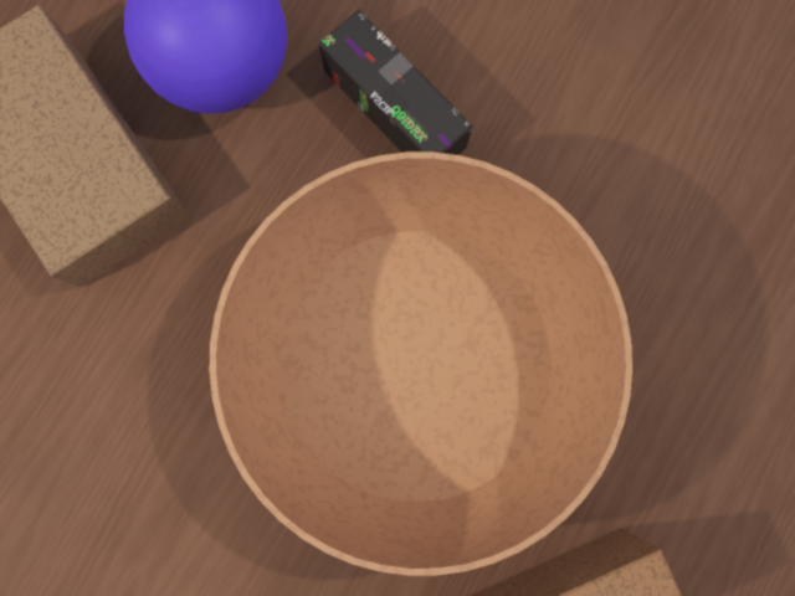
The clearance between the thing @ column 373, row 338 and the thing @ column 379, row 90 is 0.9cm.
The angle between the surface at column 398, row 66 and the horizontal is 0°.
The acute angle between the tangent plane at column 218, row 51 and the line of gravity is 46°.
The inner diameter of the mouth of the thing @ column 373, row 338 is 13.3cm.
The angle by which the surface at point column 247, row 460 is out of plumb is 4°.
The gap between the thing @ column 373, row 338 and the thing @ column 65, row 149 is 4.2cm.
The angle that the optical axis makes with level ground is 82°.
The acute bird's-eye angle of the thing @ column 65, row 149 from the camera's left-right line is 55°.
